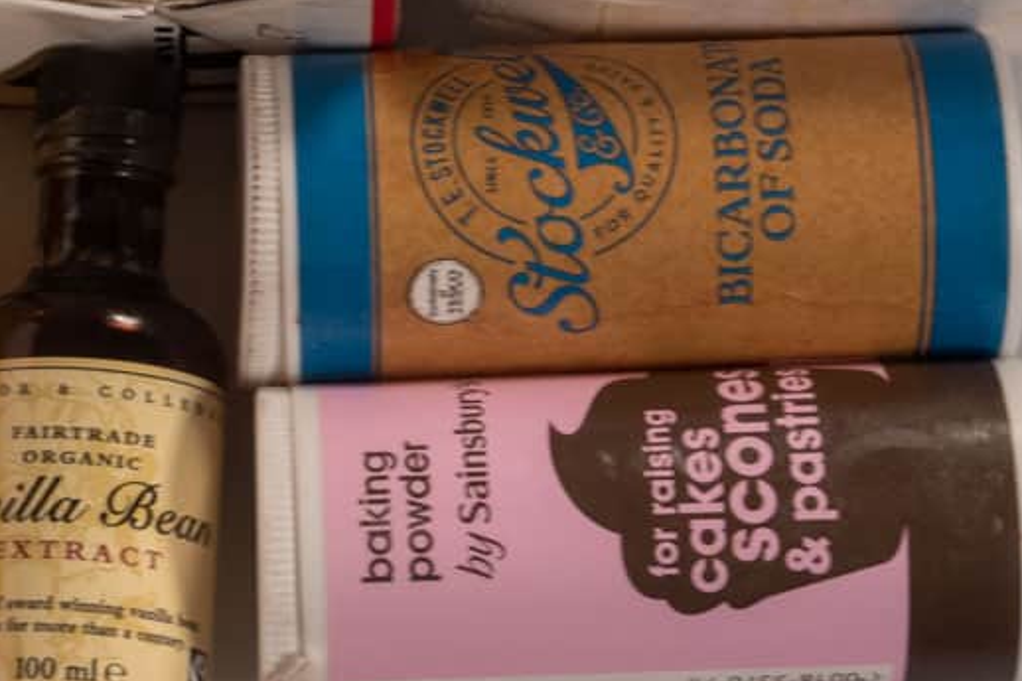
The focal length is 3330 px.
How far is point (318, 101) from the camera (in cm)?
62.7
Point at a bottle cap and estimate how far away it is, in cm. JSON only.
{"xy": [109, 109], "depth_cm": 63.0}
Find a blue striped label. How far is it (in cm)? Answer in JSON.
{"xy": [963, 196], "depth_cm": 61.5}
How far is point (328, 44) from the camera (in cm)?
64.2
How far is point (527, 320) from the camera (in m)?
0.621
